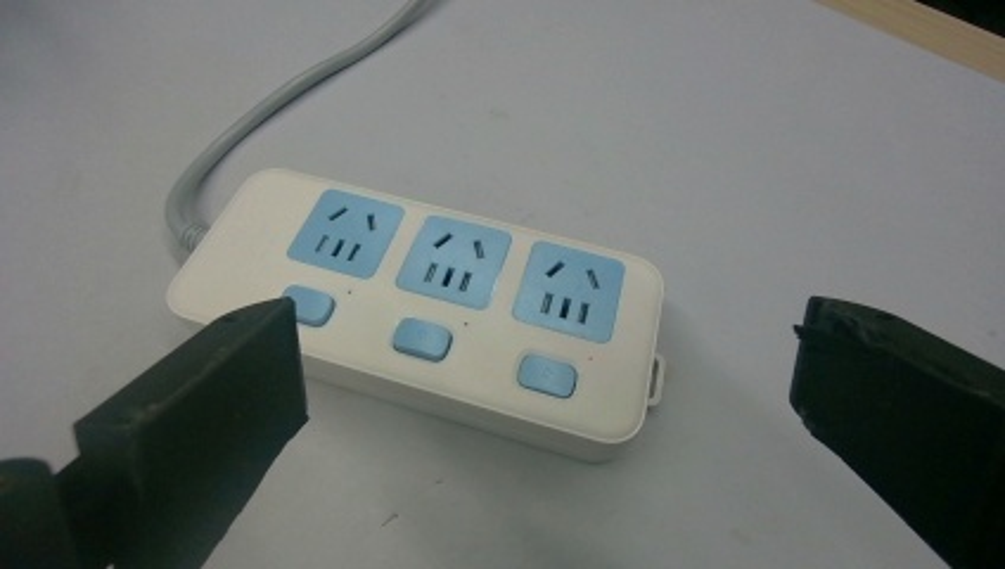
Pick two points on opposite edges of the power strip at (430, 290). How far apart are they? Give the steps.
Real size ≈ 7.1 cm
Edges: (397, 401), (454, 212)
Size in pixels = sqrt((454 - 397)^2 + (401 - 212)^2) = 197 px
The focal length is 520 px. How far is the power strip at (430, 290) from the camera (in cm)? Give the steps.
Depth = focal length * real size / size in pixels = 520 * 7.1 / 197 = 18.7 cm
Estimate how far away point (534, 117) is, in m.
0.27
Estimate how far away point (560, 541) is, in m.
0.17
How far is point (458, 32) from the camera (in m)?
0.30
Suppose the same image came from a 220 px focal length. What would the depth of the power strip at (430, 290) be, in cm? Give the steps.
Depth = focal length * real size / size in pixels = 220 * 7.1 / 197 = 7.9 cm
